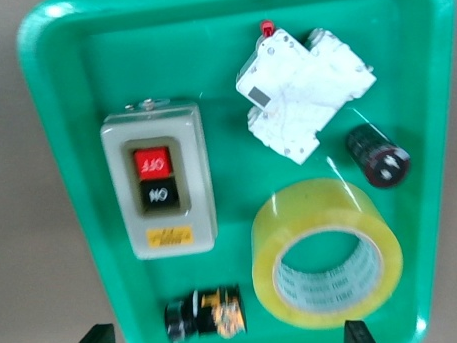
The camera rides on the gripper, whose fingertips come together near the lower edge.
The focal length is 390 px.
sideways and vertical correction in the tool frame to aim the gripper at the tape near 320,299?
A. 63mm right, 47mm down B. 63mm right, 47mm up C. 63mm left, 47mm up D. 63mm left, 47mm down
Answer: A. 63mm right, 47mm down
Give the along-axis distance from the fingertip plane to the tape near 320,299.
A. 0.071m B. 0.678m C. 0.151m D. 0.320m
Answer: C. 0.151m
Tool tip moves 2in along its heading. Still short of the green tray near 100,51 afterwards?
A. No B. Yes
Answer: B. Yes
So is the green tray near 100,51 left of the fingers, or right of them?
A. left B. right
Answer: A. left
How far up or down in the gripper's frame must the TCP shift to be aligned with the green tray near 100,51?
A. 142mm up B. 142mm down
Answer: A. 142mm up
